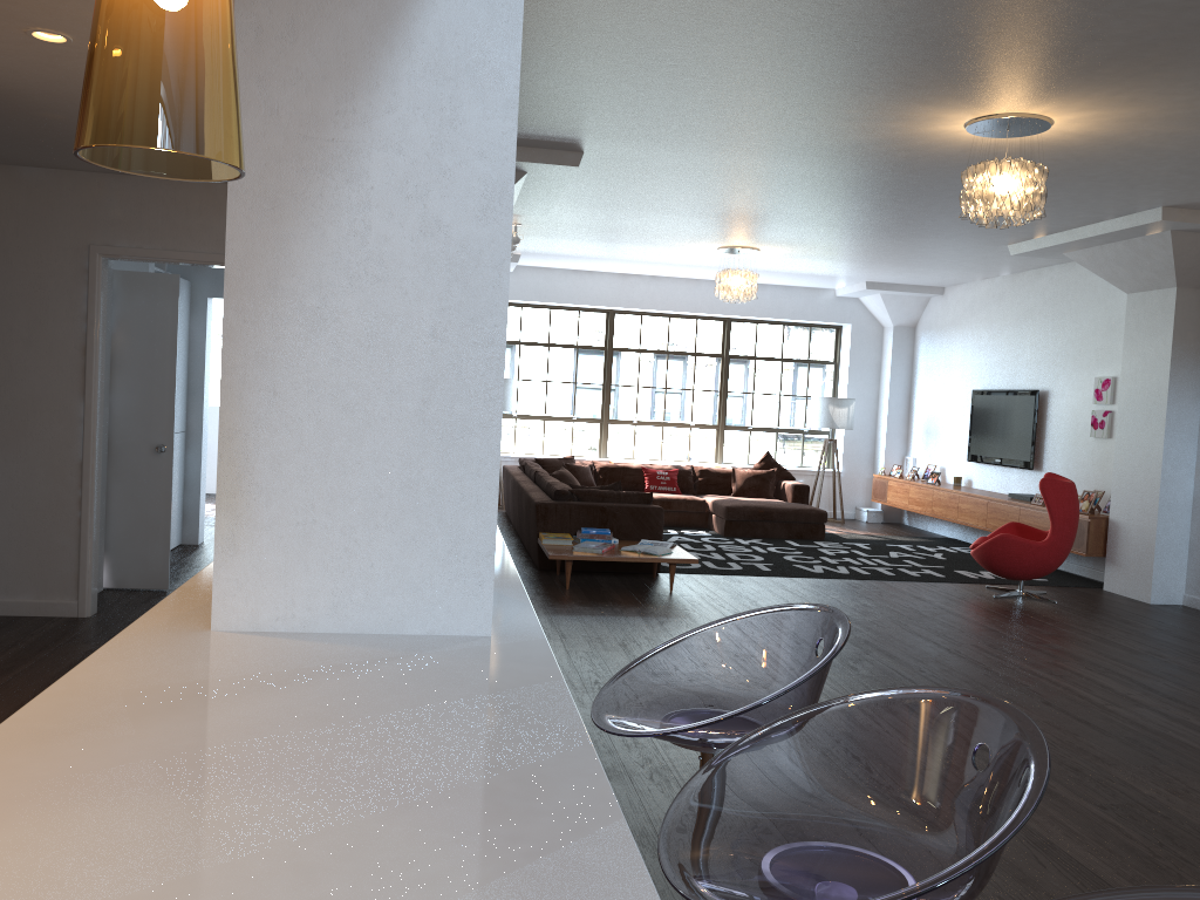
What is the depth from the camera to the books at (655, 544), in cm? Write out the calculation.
Opposite edges: (637, 543), (675, 546)
Physical size across the view ≈ 29.6 cm
Apparent size = √((675 − 637)² + (546 − 543)²) = 38 px
Focal length ≈ 1040 px
Depth = focal length × physical size ÷ apparent size = 1040 × 29.6 ÷ 38 = 810.1 cm
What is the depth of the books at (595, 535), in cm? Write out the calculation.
Opposite edges: (576, 533), (612, 535)
Physical size across the view ≈ 28.2 cm
Apparent size = √((612 − 576)² + (535 − 533)²) = 36 px
Depth = focal length × physical size ÷ apparent size = 1040 × 28.2 ÷ 36 = 814.7 cm
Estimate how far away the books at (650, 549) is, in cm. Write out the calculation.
Opposite edges: (620, 549), (672, 549)
Physical size across the view ≈ 39.1 cm
Apparent size = 672 − 620 = 52 px
Depth = focal length × physical size ÷ apparent size = 1040 × 39.1 ÷ 52 = 782.0 cm
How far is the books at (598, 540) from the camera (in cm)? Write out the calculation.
Opposite edges: (577, 539), (618, 540)
Physical size across the view ≈ 32.7 cm
Apparent size = √((618 − 577)² + (540 − 539)²) = 41 px
Depth = focal length × physical size ÷ apparent size = 1040 × 32.7 ÷ 41 = 829.5 cm
